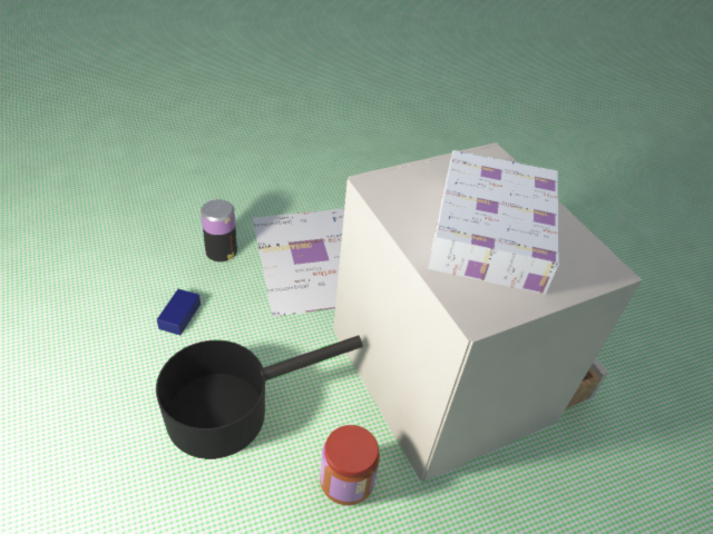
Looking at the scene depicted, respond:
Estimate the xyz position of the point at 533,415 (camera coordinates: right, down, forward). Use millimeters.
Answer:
(288, 243, 1021)

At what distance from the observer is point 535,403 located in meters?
0.986

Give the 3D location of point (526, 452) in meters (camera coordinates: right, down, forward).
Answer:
(0.287, 0.313, 1.055)

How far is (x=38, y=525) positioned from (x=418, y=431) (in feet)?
1.873

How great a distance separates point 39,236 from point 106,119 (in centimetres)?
45.3

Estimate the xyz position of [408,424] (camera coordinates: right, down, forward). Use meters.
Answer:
(0.082, 0.249, 0.986)

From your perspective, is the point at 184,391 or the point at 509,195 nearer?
the point at 509,195

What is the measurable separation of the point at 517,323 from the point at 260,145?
40.44 inches

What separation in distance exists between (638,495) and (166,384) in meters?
0.792

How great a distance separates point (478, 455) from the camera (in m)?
1.034

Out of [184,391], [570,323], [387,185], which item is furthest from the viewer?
[184,391]

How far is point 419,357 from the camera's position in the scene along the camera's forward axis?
0.883 metres

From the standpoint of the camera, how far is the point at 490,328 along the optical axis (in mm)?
761

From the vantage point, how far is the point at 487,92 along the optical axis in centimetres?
190.3

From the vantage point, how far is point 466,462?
40.53 inches

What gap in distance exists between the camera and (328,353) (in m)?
1.027

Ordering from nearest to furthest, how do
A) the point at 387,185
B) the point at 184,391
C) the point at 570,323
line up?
the point at 570,323 → the point at 387,185 → the point at 184,391

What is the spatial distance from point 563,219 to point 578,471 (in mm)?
431

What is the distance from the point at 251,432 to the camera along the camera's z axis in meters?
1.001

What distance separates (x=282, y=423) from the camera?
41.51 inches

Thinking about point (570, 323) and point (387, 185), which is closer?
point (570, 323)

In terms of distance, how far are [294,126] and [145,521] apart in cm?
108.5
